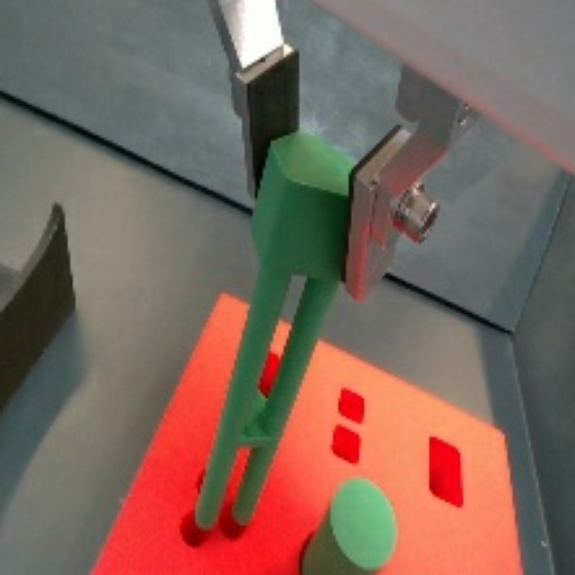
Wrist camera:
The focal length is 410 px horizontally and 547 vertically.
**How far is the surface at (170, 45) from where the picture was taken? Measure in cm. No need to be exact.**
It's roughly 47cm from the lens.

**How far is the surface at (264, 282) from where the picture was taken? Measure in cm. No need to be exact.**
It's roughly 14cm from the lens.

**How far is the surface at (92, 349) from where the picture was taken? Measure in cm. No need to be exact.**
It's roughly 32cm from the lens.

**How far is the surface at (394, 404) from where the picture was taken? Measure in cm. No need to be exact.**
It's roughly 29cm from the lens.

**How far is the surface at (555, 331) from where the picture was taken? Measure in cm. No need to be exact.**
It's roughly 39cm from the lens.

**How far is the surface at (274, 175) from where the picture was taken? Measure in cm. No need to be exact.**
It's roughly 13cm from the lens.

